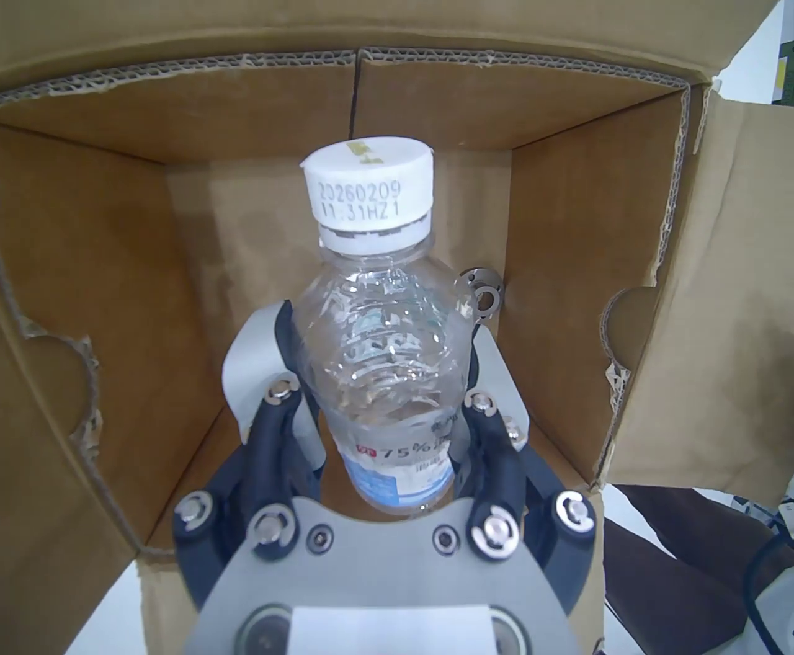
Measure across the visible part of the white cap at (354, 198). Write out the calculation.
True span ≈ 3.5 cm
Opposite edges: (311, 206), (432, 185)
Span in the image = √((432 − 311)² + (206 − 185)²) = 123 px
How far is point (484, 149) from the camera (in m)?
0.243
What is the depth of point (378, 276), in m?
0.094
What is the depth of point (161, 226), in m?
0.219
